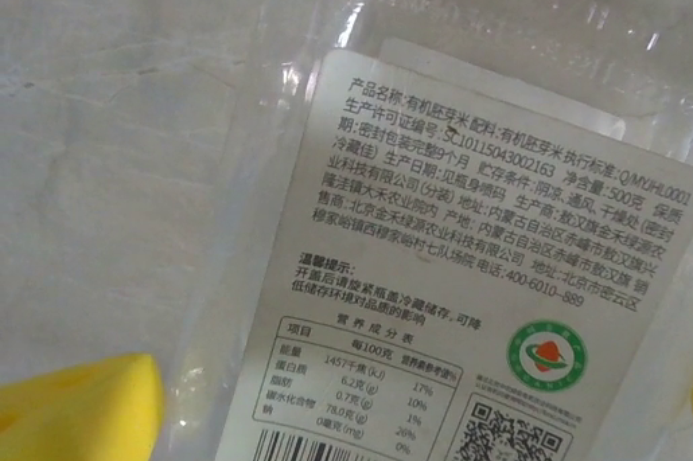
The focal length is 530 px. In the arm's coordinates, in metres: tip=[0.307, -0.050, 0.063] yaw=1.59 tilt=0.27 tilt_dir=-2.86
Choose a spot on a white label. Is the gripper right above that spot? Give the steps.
White label: pixel (366, 393)
Spot straight below the gripper: (427, 380)
Error right in the picture ~ -0.010 m
Error up in the picture ~ 0.000 m
Picture right, in the arm's axes = (cos(yaw), sin(yaw)) = (cos(1.59), sin(1.59)) = (-0.019, 1.000)
Picture up, in the arm's axes = (-sin(yaw), cos(yaw)) = (-1.000, -0.019)
Move = error right * picture right + error up * picture up = -0.010 * (-0.019, 1.000) + 0.000 * (-1.000, -0.019) = (0.000, -0.010) m
Target = tip + move = (0.307, -0.050) + (0.000, -0.010) = (0.307, -0.060) m
Distance to move = sqrt(0.000**2 + (-0.010)**2) = 0.010 m
Lined up (within 0.02 m)? 0.010 < 0.02, so yes
